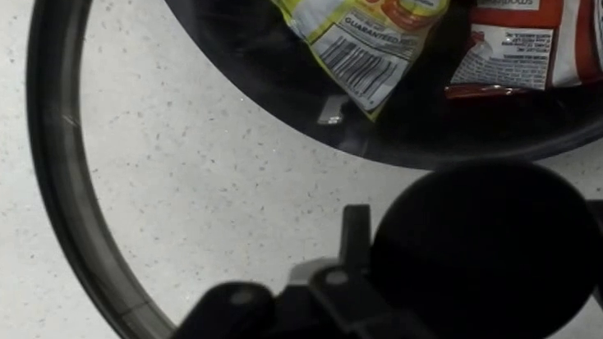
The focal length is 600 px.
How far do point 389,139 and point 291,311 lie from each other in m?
0.177

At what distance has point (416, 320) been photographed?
0.097 metres

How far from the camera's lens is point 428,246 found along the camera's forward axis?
144mm

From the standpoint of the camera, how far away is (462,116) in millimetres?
293

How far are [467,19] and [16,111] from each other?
25.4 centimetres

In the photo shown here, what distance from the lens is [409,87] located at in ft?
0.995

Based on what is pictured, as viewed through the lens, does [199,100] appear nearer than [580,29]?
No

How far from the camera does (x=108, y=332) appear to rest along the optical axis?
43.3 centimetres

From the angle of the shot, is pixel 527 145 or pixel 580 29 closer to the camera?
pixel 580 29

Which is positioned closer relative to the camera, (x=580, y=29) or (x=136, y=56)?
(x=580, y=29)

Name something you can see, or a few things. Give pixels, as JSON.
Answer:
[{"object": "glass lid", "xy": [56, 59]}]

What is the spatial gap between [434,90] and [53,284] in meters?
0.283

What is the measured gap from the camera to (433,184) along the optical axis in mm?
143

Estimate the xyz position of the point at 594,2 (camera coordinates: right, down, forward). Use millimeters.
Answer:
(126, -72, 247)

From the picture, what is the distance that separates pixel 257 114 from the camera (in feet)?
1.137

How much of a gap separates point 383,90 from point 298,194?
0.366 ft

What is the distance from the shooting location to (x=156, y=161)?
36.7 cm

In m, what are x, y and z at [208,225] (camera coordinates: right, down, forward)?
(-0.058, 0.035, 0.385)
